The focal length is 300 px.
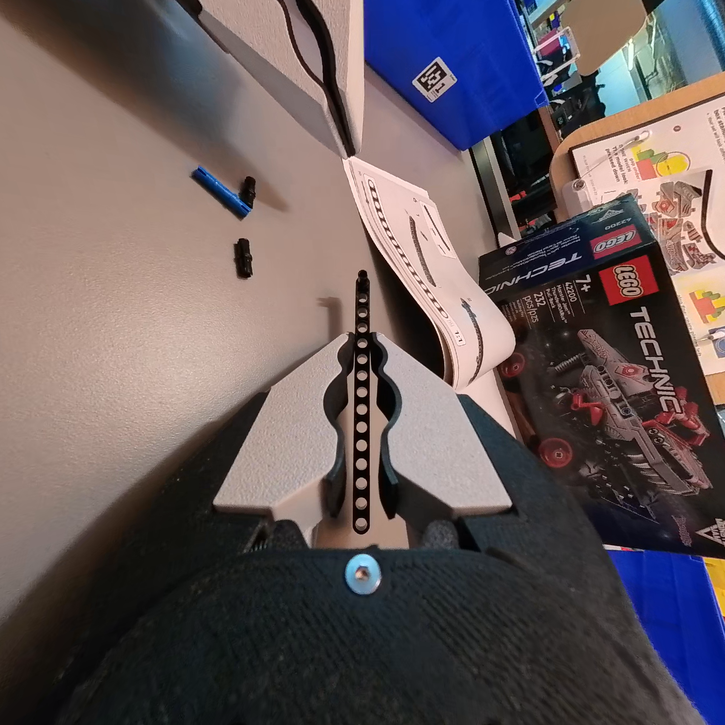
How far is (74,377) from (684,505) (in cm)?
40.3

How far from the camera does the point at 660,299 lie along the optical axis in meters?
0.230

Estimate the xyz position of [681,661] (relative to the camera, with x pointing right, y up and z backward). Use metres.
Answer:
(0.259, -0.242, -0.247)

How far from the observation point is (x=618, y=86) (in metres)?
4.675

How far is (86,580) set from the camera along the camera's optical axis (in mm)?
77

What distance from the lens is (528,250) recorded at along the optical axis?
1.035ft

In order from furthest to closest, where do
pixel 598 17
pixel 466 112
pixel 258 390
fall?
pixel 598 17 > pixel 466 112 > pixel 258 390

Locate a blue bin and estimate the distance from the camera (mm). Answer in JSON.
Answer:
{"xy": [451, 59], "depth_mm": 280}

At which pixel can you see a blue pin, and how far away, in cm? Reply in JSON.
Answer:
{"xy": [221, 192], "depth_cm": 12.8}

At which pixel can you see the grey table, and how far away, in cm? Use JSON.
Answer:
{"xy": [118, 313], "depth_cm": 9.5}

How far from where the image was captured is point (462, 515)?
6.3cm

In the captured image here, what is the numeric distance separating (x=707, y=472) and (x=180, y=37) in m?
0.434

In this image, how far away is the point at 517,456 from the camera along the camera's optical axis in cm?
7.5

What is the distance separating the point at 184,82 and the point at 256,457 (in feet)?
0.542

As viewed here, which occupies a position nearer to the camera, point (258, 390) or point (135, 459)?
point (135, 459)

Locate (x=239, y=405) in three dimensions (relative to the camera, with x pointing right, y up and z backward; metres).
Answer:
(-0.047, -0.016, -0.116)

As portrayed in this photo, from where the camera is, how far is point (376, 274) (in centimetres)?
20.2

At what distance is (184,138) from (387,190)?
0.154m

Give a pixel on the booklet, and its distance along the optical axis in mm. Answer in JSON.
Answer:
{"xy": [423, 274], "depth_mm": 222}

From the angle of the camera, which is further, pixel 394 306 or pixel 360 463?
pixel 394 306

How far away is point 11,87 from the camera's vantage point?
0.090m
